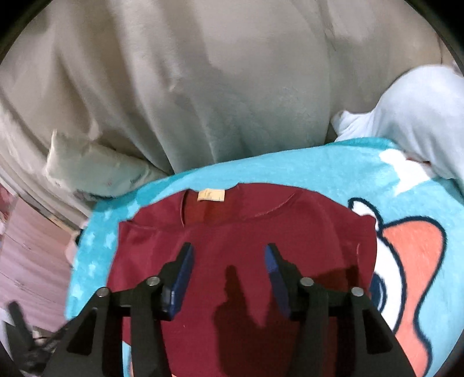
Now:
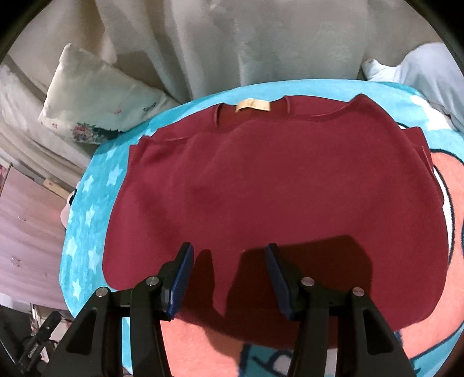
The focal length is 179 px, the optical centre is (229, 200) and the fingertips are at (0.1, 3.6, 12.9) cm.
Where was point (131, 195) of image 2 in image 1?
[122, 267]
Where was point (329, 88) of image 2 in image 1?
[284, 166]
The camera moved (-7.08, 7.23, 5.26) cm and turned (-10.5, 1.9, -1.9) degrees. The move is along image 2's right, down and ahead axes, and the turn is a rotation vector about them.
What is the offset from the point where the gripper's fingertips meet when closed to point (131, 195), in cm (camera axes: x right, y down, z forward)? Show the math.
Match in image 1: (122, 267)
Lens distortion: too large to triangulate
Estimated depth: about 20.9 cm
Right of the camera: about -12.7 cm
Down from the camera: about -0.6 cm
Offset = (right, down, depth) - fingertips = (-12.7, -0.6, 20.9) - (0.1, 3.6, 12.9) = (-12.8, -4.2, 8.0) cm
Would closing now pinch that exact spot? no
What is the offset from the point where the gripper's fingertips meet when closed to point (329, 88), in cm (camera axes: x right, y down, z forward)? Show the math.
Match in image 1: (284, 166)
Lens distortion: too large to triangulate
Estimated depth: about 19.9 cm
Right of the camera: about 15.1 cm
Down from the camera: about -16.8 cm
Offset = (right, down, depth) - fingertips = (15.1, -16.8, 19.9) - (0.1, 3.6, 12.9) = (15.0, -20.4, 7.0) cm
Would closing now pinch that exact spot? no
